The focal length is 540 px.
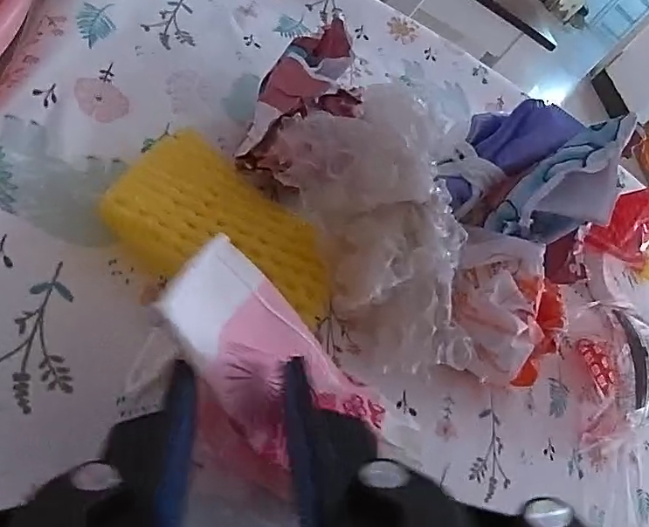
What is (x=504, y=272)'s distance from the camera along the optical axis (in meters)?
0.201

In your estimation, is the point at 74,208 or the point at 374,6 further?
the point at 374,6

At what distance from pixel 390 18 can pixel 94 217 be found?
24.3 centimetres

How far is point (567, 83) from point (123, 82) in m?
2.531

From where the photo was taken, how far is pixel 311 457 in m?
0.088

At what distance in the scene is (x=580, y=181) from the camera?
185 mm

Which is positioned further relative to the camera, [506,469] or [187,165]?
[506,469]

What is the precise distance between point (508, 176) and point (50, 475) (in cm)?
19.8

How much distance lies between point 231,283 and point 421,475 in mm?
72

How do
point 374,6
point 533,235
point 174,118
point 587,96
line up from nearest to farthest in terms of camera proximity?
point 174,118, point 533,235, point 374,6, point 587,96

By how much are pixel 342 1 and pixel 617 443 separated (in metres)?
0.308

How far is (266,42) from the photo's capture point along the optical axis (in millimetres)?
257

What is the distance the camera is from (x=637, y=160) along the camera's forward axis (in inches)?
90.45

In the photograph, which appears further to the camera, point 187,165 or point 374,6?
point 374,6

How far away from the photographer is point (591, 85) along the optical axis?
249.7 centimetres

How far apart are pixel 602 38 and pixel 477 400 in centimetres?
404.0

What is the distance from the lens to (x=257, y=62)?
0.803 ft

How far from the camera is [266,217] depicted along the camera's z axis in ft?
0.605

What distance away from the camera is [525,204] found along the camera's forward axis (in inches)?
7.71

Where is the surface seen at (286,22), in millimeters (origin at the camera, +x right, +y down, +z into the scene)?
(-18, -133, 276)

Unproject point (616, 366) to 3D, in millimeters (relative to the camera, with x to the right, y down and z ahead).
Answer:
(143, 50, 232)

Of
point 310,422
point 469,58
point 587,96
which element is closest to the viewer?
point 310,422

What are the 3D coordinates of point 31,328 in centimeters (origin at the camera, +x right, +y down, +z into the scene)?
(-8.1, 1.9, 13.3)
